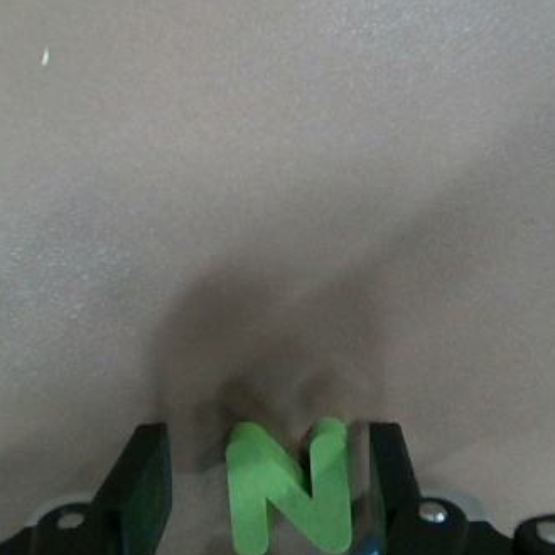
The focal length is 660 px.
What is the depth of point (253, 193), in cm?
15.4
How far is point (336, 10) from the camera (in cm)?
14.7
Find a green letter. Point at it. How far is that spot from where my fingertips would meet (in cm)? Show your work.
Where the fingertips would meet: at (267, 454), depth ≈ 16.4 cm
Green letter: at (267, 483), depth ≈ 15.8 cm
Ahead = object depth - fingertip depth = 15.8 - 16.4 = -0.6 cm
Right of the fingertips ≈ 0.0 cm
Down from the fingertips ≈ 0.5 cm
Distance = √(ahead² + right² + down²) = √((-0.6)² + 0.0² + 0.5²) = 0.8 cm
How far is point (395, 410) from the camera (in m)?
0.16
